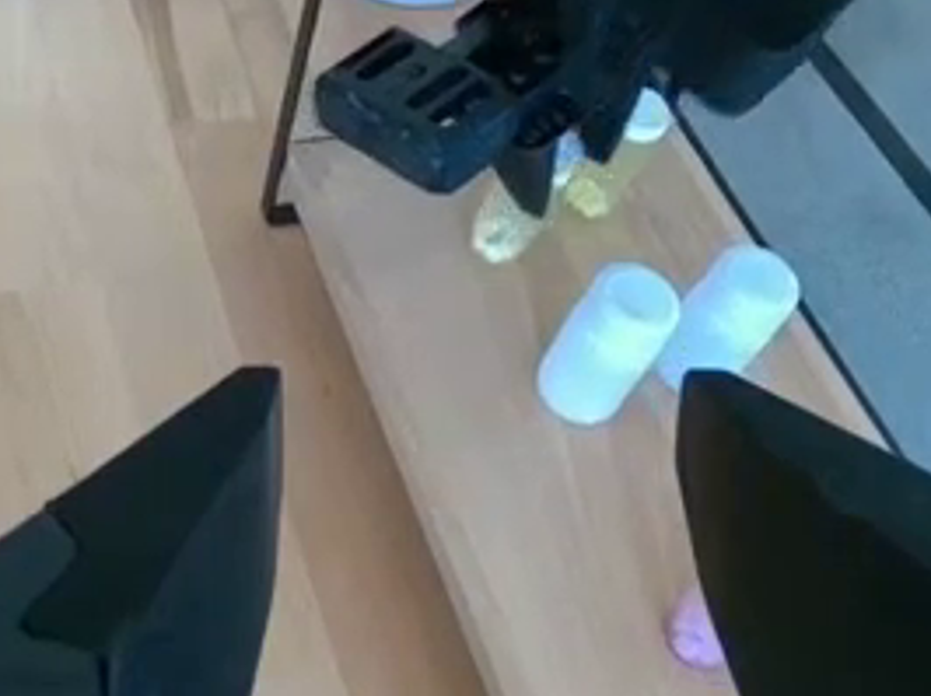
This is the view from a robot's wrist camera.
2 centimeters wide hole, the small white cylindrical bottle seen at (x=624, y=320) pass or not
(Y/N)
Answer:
N
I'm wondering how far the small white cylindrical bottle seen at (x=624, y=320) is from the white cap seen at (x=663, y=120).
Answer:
About 10.6 centimeters
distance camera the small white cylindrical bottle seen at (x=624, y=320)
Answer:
About 38.8 centimeters
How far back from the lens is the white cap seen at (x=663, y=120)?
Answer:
About 45.6 centimeters
